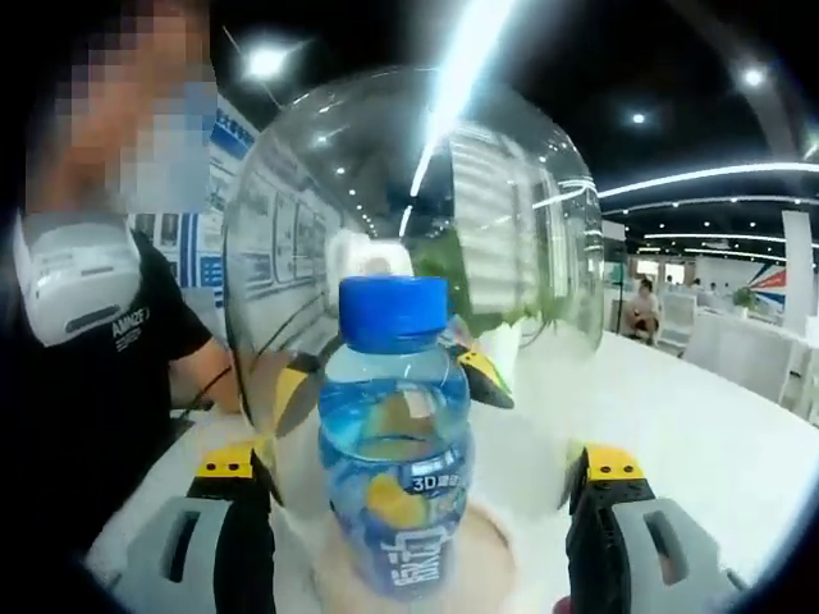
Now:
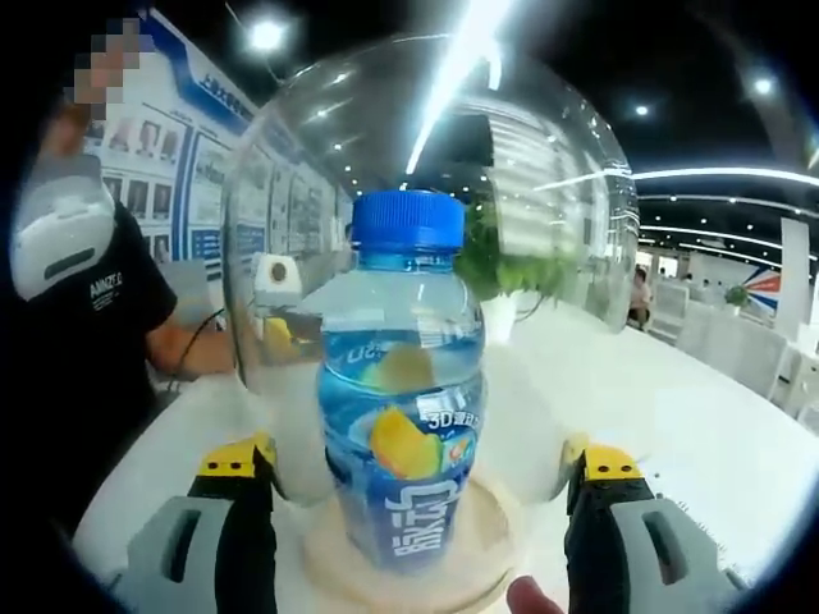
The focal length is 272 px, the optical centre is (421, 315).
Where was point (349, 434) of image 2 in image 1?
[348, 490]
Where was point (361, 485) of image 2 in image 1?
[359, 530]
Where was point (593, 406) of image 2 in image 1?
[597, 432]
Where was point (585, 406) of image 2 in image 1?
[590, 433]
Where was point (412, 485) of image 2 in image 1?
[405, 531]
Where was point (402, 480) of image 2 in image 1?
[395, 528]
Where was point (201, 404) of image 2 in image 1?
[210, 436]
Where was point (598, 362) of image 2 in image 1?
[604, 386]
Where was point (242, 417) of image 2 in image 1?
hidden
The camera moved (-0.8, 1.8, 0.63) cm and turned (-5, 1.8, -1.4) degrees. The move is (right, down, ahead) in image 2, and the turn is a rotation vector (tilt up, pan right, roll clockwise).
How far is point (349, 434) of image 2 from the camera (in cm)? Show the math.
Match in image 1: (348, 490)
Lens distortion: too large to triangulate
Estimated depth ≈ 8.3 cm
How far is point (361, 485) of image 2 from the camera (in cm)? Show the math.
Match in image 1: (359, 530)
Lens distortion: too large to triangulate
Estimated depth ≈ 8.6 cm
